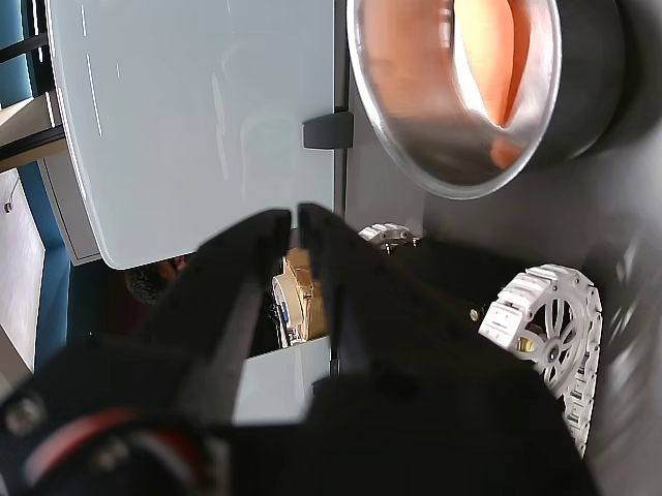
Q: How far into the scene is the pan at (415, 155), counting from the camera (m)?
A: 0.316 meters
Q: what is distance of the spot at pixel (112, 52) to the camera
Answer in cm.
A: 43.4 centimeters
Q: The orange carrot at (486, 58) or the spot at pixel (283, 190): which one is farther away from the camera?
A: the spot at pixel (283, 190)
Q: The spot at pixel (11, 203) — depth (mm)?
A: 3322 millimeters
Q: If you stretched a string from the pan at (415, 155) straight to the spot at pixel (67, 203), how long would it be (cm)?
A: 403.7 centimeters
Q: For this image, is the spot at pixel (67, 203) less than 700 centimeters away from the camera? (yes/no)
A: yes
